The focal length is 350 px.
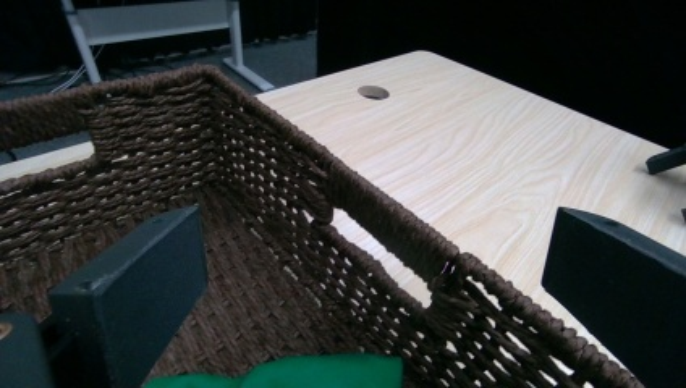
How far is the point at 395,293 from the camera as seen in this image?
19.9 centimetres

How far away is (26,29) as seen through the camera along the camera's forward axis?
5.705 ft

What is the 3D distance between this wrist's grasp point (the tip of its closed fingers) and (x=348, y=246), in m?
0.108

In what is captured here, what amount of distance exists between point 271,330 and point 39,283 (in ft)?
0.553

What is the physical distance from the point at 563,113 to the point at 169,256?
640 mm

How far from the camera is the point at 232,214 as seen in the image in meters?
0.314

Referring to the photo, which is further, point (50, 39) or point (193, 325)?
point (50, 39)

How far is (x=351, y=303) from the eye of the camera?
0.783 feet

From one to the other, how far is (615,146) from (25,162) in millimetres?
725

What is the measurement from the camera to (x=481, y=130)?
491mm

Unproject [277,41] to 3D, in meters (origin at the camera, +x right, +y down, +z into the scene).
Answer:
(-0.489, -1.140, 2.605)

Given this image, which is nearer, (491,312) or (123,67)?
(491,312)

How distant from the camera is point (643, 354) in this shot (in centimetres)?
6.9

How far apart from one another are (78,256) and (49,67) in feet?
7.353

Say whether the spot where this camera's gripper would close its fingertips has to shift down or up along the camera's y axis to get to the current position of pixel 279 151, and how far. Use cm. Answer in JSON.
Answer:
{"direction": "up", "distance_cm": 3.6}

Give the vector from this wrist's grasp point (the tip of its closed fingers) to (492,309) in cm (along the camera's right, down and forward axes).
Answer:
(5.5, 4.3, 3.8)

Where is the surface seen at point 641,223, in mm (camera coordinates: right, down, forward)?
(322, 32, 375)

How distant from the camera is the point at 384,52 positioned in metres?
1.308

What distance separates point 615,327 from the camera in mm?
74

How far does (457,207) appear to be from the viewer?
0.361 m

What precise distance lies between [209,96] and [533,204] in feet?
1.113

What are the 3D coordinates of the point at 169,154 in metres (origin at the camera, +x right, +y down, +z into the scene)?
(-0.142, -0.033, 0.285)

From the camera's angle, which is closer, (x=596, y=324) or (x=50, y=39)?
(x=596, y=324)

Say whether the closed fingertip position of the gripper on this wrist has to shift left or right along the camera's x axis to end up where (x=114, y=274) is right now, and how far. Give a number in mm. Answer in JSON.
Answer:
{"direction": "left", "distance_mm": 47}

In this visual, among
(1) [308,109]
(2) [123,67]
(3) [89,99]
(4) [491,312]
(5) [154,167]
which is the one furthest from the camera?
(2) [123,67]

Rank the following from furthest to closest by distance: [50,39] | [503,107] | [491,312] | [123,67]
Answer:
[123,67] > [50,39] > [503,107] > [491,312]

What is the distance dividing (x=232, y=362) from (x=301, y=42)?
272.9 cm
